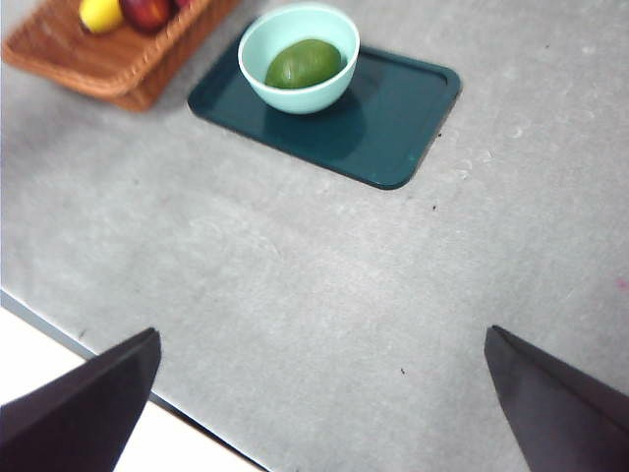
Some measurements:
the depth at the bowl seen at [258, 44]? Approximately 45.2 cm.
does the tray seen at [393, 117] sit closer to the lens than point [220, 450] does
Yes or no? No.
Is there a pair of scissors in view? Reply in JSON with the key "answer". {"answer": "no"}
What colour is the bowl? The bowl is a pale mint green.
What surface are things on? They are on a mottled grey tabletop.
